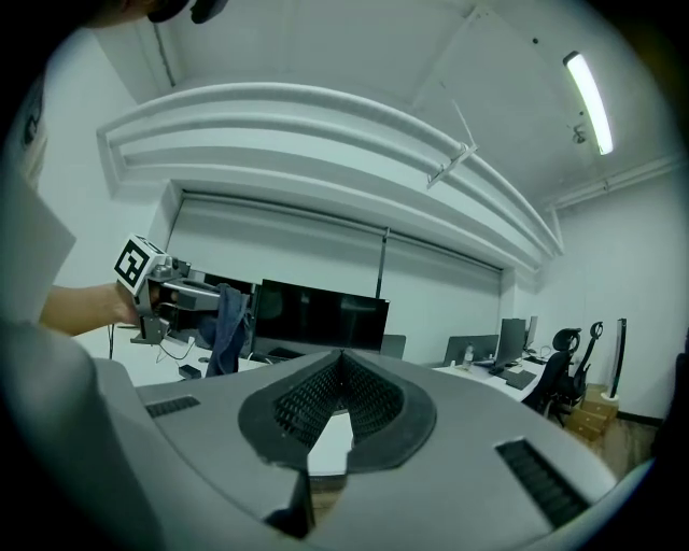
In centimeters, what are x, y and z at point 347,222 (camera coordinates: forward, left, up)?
(123.6, -3.0, 39.9)

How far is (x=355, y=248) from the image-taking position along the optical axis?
126.8 centimetres

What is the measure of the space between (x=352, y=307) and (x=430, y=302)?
958 mm

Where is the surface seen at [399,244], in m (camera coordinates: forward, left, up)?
(1.358, -0.491, 0.247)

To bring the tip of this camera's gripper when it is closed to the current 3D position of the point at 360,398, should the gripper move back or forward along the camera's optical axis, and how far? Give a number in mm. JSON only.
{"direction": "back", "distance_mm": 23}

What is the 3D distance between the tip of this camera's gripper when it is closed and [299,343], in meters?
0.686

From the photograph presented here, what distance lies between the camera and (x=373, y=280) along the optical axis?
1270mm

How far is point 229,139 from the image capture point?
798mm

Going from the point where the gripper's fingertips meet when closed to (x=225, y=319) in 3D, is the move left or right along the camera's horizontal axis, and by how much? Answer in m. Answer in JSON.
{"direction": "left", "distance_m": 0.162}

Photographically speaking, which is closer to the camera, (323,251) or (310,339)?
(310,339)

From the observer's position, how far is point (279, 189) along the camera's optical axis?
0.972 m

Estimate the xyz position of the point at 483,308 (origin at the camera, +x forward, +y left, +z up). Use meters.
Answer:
(1.538, -1.644, -0.410)

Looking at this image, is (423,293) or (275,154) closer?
(275,154)

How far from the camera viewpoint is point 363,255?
1.275 meters

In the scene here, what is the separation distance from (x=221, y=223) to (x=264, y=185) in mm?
471

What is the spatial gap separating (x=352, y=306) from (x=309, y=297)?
208mm

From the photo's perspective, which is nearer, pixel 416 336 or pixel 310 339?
pixel 310 339

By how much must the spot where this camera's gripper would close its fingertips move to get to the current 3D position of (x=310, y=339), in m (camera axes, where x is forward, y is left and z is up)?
(0.611, 0.145, -0.254)

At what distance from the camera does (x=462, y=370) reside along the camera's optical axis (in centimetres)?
95.6

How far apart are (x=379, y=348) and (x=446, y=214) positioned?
1.227 meters

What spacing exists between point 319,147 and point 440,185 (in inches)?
39.28

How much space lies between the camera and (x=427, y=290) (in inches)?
54.11

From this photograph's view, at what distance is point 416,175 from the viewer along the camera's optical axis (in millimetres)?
1084

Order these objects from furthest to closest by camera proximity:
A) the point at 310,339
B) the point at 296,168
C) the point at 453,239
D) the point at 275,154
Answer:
1. the point at 453,239
2. the point at 296,168
3. the point at 275,154
4. the point at 310,339

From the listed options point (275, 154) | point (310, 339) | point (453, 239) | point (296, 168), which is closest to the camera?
point (310, 339)

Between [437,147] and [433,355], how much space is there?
64.03 inches

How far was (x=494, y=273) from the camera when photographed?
164.6cm
